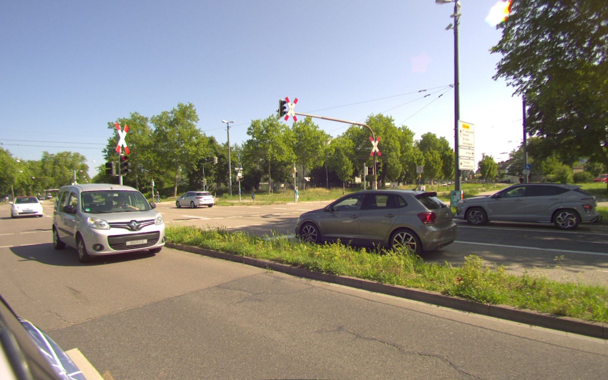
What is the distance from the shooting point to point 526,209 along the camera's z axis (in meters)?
11.0

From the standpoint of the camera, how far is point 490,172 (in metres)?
73.0

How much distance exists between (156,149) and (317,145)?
26.8 m

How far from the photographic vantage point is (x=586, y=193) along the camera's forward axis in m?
10.1

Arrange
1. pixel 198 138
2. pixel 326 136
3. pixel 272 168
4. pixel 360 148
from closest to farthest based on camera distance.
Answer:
1. pixel 198 138
2. pixel 326 136
3. pixel 272 168
4. pixel 360 148

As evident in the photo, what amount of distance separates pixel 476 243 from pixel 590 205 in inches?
205

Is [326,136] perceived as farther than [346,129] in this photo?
No

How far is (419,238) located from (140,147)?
5423 cm

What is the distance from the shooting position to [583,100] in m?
25.3

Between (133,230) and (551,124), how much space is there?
33.2 m

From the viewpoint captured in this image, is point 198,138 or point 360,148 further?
point 360,148

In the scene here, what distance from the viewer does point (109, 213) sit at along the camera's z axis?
780cm

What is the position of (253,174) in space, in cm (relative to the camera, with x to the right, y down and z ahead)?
(-885, -271, 6095)

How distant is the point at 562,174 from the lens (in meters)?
53.3

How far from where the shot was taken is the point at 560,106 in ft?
90.4

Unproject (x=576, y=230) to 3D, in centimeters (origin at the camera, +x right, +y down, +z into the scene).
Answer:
(854, 125, 974)

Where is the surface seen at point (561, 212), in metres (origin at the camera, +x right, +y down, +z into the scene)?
(8.67, 0.77, 10.45)

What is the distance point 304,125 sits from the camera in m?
58.2

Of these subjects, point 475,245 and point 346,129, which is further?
point 346,129

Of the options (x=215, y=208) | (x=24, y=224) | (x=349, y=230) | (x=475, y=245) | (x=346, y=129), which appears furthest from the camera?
(x=346, y=129)

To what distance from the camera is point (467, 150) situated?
1739 cm

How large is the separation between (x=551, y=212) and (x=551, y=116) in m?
22.9

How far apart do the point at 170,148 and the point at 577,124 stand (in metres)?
48.3
